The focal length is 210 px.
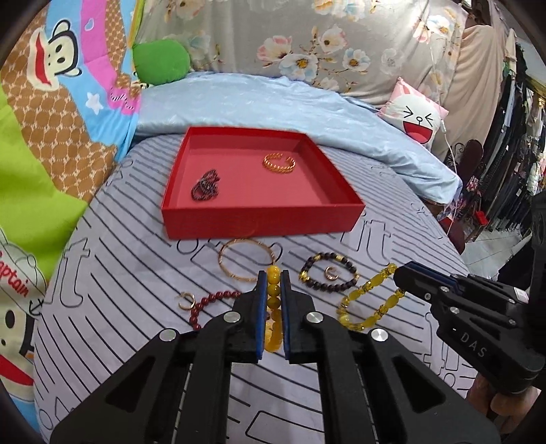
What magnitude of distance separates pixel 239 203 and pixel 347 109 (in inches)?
34.39

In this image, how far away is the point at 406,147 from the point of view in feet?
2.242

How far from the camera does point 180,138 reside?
405 millimetres

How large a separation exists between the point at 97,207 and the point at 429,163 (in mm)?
965

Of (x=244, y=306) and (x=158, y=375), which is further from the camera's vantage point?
(x=244, y=306)

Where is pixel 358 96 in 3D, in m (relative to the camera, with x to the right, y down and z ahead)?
(0.532, -0.780, 1.062)

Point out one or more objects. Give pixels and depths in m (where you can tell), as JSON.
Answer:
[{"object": "red tray", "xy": [263, 220], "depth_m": 0.227}, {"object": "blue quilt", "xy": [273, 102], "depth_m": 0.622}, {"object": "amber bead bracelet", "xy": [273, 302]}, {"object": "gold cuff", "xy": [279, 163], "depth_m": 0.387}, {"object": "gold bangle", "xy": [244, 260]}, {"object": "small gold hoop", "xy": [187, 301]}]

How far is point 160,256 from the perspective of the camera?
0.205 m

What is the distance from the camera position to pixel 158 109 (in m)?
0.425

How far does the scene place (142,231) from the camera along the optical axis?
22.1cm

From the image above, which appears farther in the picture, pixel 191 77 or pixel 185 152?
pixel 191 77

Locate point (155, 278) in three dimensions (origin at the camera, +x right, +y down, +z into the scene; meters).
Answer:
(-0.120, 0.058, 0.185)

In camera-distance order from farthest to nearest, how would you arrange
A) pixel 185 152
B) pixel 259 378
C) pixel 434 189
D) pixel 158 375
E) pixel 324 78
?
pixel 324 78, pixel 434 189, pixel 185 152, pixel 259 378, pixel 158 375

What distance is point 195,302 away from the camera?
0.178 metres

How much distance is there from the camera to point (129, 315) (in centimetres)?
15.0

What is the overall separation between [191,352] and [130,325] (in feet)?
0.459

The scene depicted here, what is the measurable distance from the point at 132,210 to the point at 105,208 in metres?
0.049

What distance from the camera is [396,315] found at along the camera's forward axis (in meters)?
0.201
